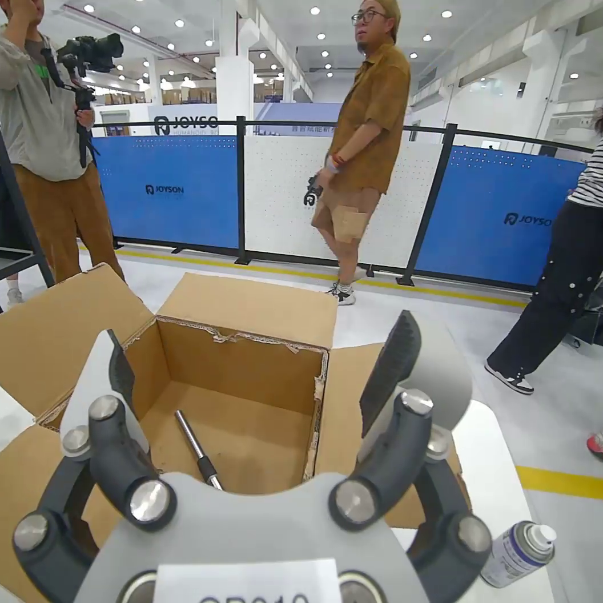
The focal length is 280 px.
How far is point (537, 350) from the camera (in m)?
1.248
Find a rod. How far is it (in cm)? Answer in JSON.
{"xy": [206, 467], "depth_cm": 38.1}
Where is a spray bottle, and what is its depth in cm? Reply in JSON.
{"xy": [523, 549], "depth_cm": 24.4}
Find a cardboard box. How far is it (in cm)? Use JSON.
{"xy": [234, 352], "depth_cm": 45.4}
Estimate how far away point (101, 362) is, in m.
0.097
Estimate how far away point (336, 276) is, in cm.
244.8
